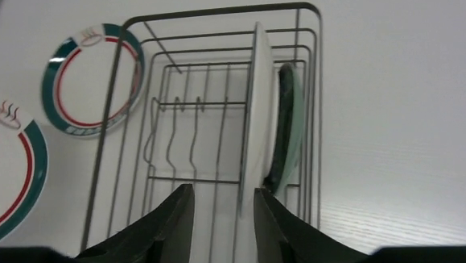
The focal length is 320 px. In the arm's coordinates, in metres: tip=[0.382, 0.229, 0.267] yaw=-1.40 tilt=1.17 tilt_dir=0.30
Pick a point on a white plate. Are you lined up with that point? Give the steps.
White plate: at (261, 120)
Spot straight below the gripper: (285, 227)
Offset right in the picture ≈ 0.003 m
Offset up in the picture ≈ 0.078 m
Picture right, in the arm's axes = (cos(yaw), sin(yaw)) = (cos(-1.40), sin(-1.40)) = (0.170, -0.985)
Picture up, in the arm's axes = (-sin(yaw), cos(yaw)) = (0.985, 0.170)
Move = offset right * picture right + offset up * picture up = 0.003 * (0.170, -0.985) + 0.078 * (0.985, 0.170) = (0.077, 0.010) m
Target = tip + move = (0.382, 0.229) + (0.077, 0.010) = (0.459, 0.239) m
Distance to move = sqrt(0.077^2 + 0.010^2) = 0.078 m
Lined up (within 0.02 m)? 0.078 >= 0.02, so no
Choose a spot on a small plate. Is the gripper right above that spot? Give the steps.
Small plate: at (6, 151)
Spot straight below the gripper: (285, 227)
Offset right in the picture ≈ -0.297 m
Offset up in the picture ≈ 0.081 m
Picture right, in the arm's axes = (cos(yaw), sin(yaw)) = (cos(-1.40), sin(-1.40)) = (0.170, -0.985)
Picture up, in the arm's axes = (-sin(yaw), cos(yaw)) = (0.985, 0.170)
Move = offset right * picture right + offset up * picture up = -0.297 * (0.170, -0.985) + 0.081 * (0.985, 0.170) = (0.029, 0.306) m
Target = tip + move = (0.382, 0.229) + (0.029, 0.306) = (0.411, 0.535) m
Distance to move = sqrt(0.029^2 + 0.306^2) = 0.307 m
Lined up (within 0.02 m)? 0.307 >= 0.02, so no
